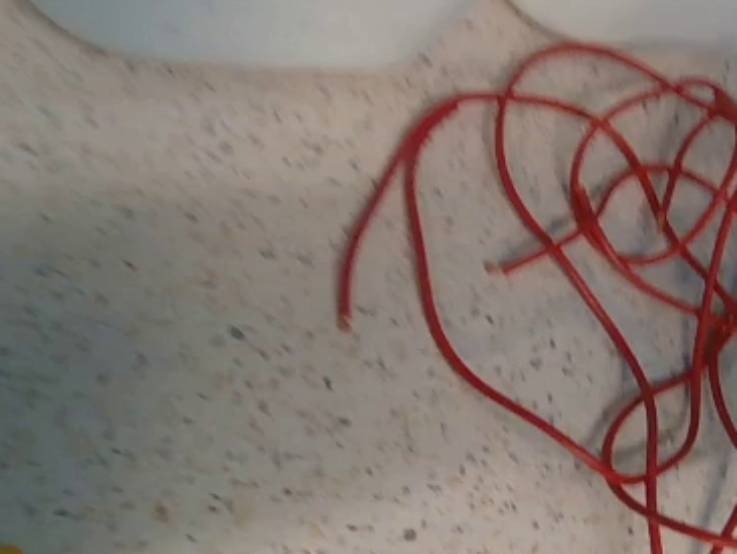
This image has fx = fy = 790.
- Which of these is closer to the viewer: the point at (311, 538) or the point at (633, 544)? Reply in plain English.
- The point at (311, 538), I think.
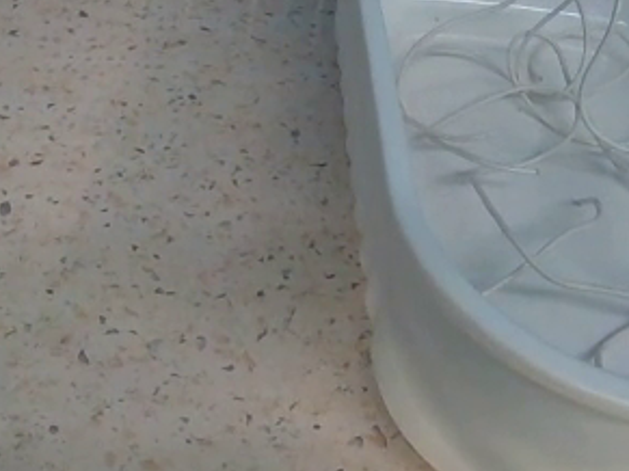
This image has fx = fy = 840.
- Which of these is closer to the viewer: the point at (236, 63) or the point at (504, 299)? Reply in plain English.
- The point at (504, 299), I think.
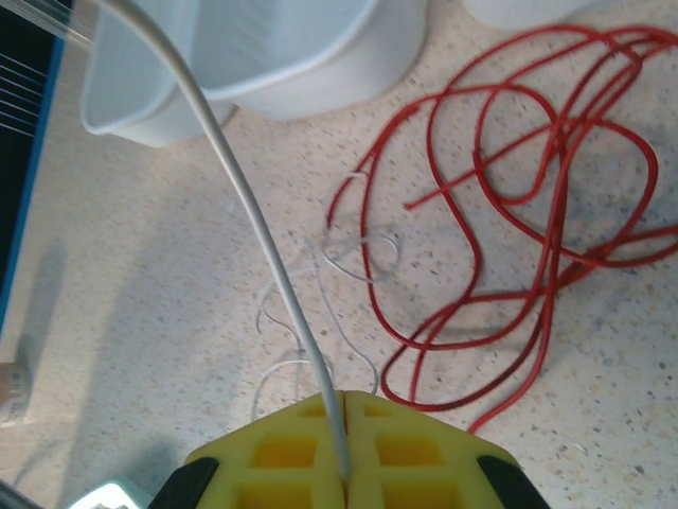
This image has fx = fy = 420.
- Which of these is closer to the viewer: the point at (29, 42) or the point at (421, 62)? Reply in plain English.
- The point at (421, 62), I think.
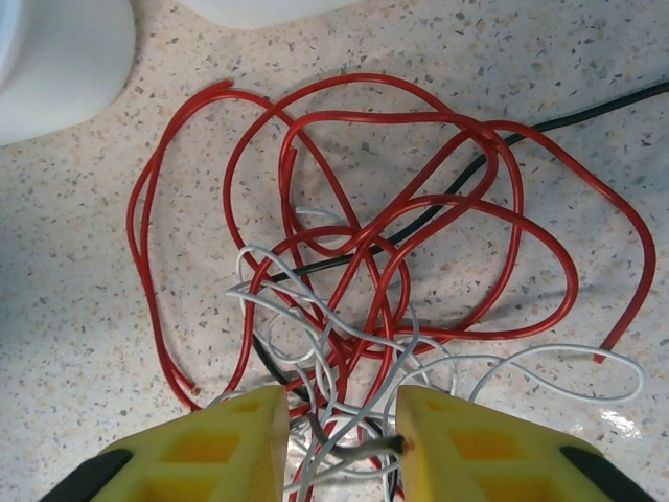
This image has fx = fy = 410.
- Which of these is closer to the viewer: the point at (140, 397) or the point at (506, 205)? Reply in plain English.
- The point at (506, 205), I think.
